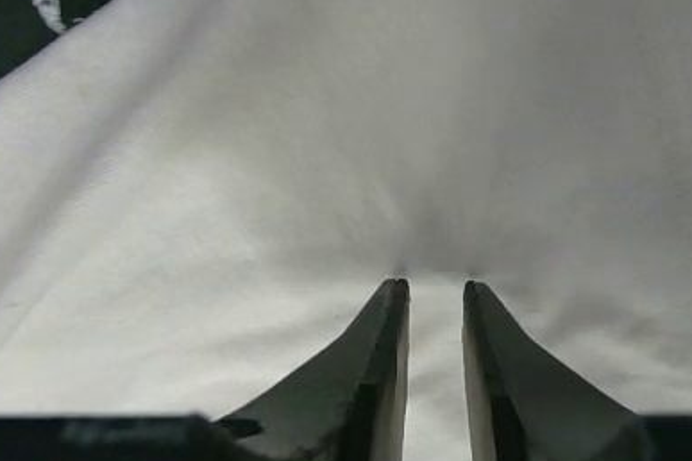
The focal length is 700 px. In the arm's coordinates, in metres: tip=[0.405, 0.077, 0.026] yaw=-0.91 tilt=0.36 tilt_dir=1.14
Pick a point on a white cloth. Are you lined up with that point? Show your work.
White cloth: at (565, 40)
Going straight down, the gripper lands at: (441, 264)
Offset right in the picture ≈ 0.023 m
Offset up in the picture ≈ 0.053 m
Picture right, in the arm's axes = (cos(yaw), sin(yaw)) = (cos(-0.91), sin(-0.91)) = (0.614, -0.790)
Picture up, in the arm's axes = (-sin(yaw), cos(yaw)) = (0.790, 0.614)
Move = offset right * picture right + offset up * picture up = 0.023 * (0.614, -0.790) + 0.053 * (0.790, 0.614) = (0.056, 0.014) m
Target = tip + move = (0.405, 0.077) + (0.056, 0.014) = (0.461, 0.091) m
Distance to move = sqrt(0.056^2 + 0.014^2) = 0.058 m
Lined up (within 0.02 m)? 0.058 >= 0.02, so no
